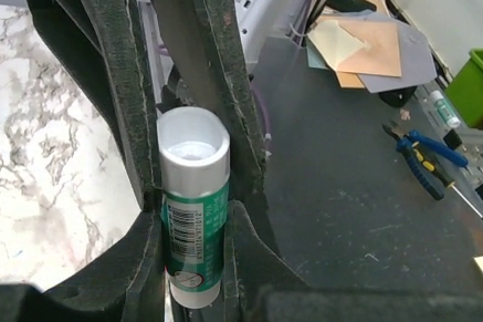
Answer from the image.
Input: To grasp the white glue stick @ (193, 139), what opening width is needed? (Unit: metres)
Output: 0.017 m
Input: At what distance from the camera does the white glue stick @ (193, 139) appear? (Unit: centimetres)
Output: 10.6 cm
